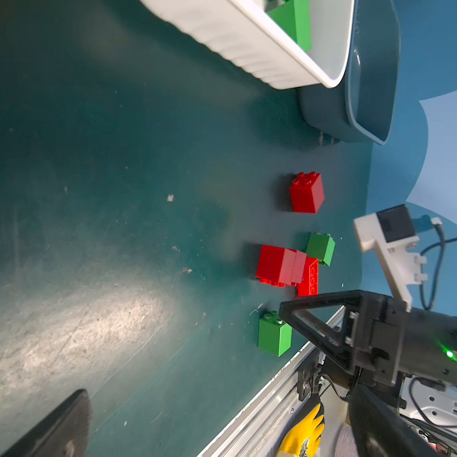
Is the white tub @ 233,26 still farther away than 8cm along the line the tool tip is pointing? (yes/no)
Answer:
Yes
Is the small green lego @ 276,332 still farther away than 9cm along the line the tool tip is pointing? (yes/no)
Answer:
Yes
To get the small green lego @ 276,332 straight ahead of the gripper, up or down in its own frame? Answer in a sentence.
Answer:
For pointing at the small green lego @ 276,332, the required vertical shift in gripper coordinates is down.
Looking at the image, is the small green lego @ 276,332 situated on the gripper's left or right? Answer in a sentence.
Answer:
Measured against the claw, the small green lego @ 276,332 lies right.
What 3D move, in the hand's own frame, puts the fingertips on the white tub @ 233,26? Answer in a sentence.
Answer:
In the end effector's own frame, reaching the white tub @ 233,26 takes a move of 1.2cm right, 13.2cm up and 14.1cm forward.
